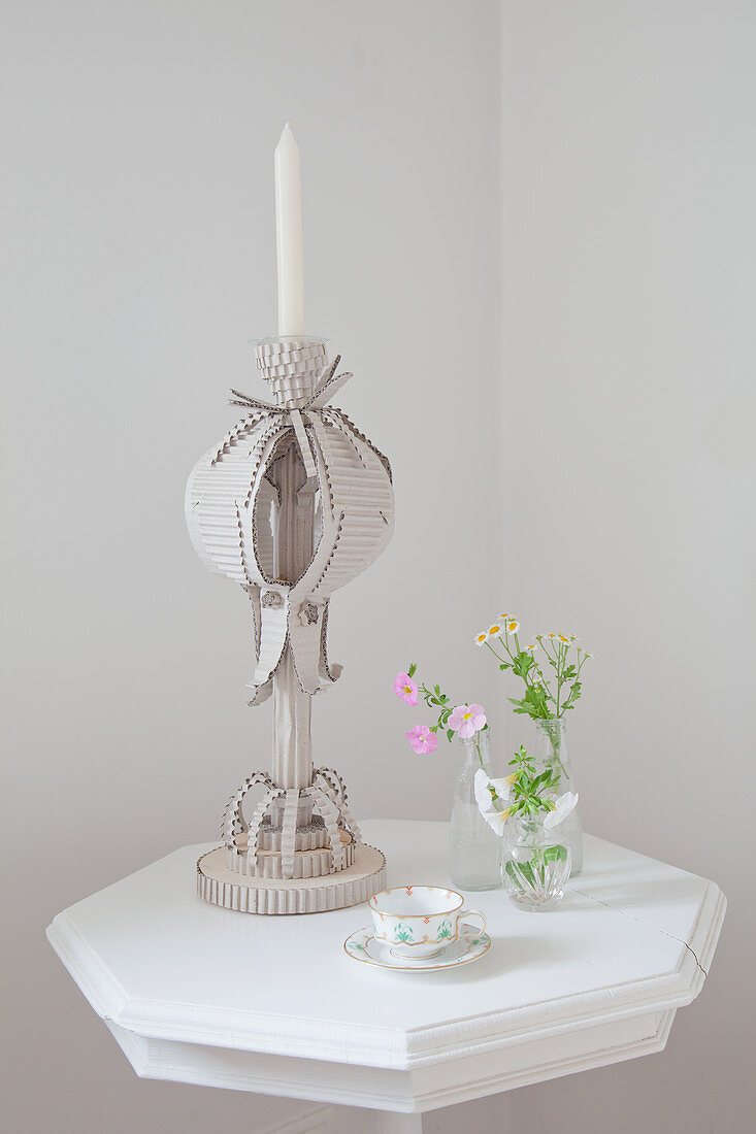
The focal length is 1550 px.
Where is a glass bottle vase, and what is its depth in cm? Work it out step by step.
Location: (471, 824)
Edges: (470, 738), (474, 889)
Size in the image = √((474 - 470)² + (889 - 738)²) = 151 px
True size ≈ 15.7 cm
Depth = focal length × true size / size in the image = 1550 × 15.7 / 151 = 161.2 cm
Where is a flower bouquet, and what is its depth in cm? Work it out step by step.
Location: (544, 699)
Edges: (510, 614), (580, 869)
Size in the image = √((580 - 510)² + (869 - 614)²) = 264 px
True size ≈ 28.4 cm
Depth = focal length × true size / size in the image = 1550 × 28.4 / 264 = 166.7 cm
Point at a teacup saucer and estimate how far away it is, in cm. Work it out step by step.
Location: (391, 961)
Edges: (344, 951), (486, 952)
Size in the image = √((486 - 344)² + (952 - 951)²) = 142 px
True size ≈ 13.1 cm
Depth = focal length × true size / size in the image = 1550 × 13.1 / 142 = 143.0 cm
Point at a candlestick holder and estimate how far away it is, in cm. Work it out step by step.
Location: (291, 576)
Edges: (291, 336), (291, 911)
Size in the image = 911 - 336 = 575 px
True size ≈ 58.5 cm
Depth = focal length × true size / size in the image = 1550 × 58.5 / 575 = 157.7 cm
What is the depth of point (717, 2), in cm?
193.8
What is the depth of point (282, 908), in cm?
153.0
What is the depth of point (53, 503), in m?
1.815
